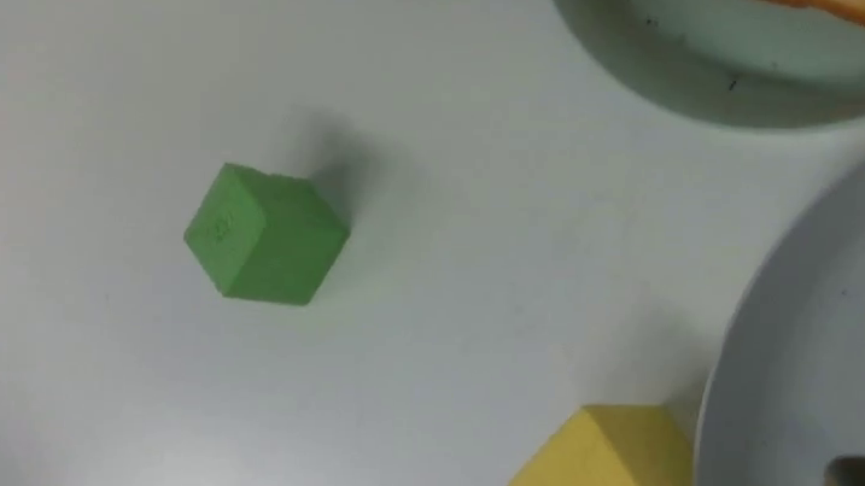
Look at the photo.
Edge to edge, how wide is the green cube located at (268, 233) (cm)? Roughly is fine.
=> About 5 centimetres.
